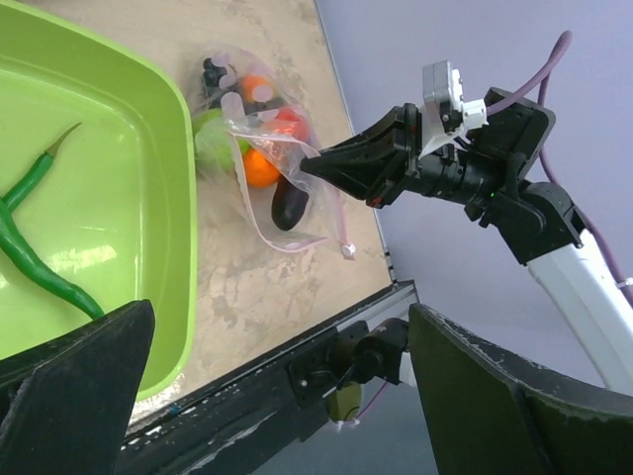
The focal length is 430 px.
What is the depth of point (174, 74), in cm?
58.1
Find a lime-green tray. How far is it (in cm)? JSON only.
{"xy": [5, 71], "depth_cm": 42.6}
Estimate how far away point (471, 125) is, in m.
0.360
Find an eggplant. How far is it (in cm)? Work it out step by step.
Position in the image: (290, 198)
Edge pixels: (272, 200), (305, 210)
Apparent size = √((305 − 272)² + (210 − 200)²) = 34 px
Physical size ≈ 4.6 cm
Depth = focal length × physical size / apparent size = 430 × 4.6 / 34 = 58.2 cm
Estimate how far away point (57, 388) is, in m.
0.090
